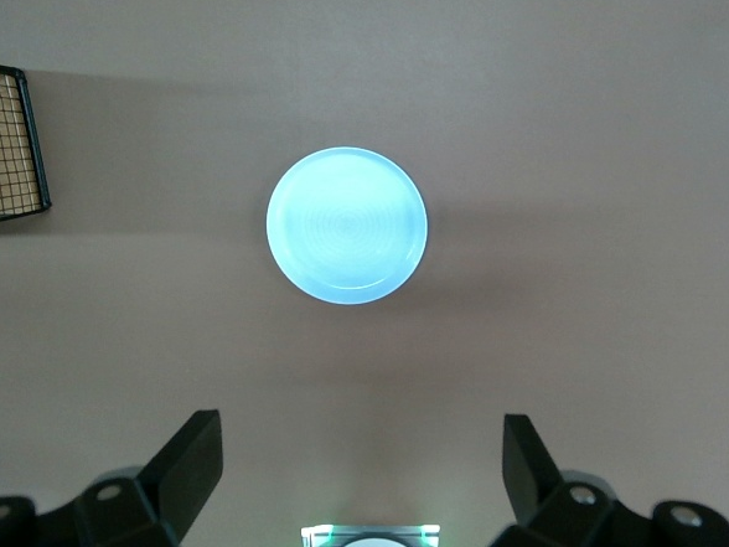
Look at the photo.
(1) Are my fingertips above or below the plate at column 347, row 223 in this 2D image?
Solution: below
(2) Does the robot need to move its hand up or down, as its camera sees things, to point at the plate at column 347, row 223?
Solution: up
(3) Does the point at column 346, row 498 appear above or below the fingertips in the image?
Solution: below
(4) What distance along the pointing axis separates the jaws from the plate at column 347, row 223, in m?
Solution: 0.415
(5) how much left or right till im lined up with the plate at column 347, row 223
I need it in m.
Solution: left: 0.046
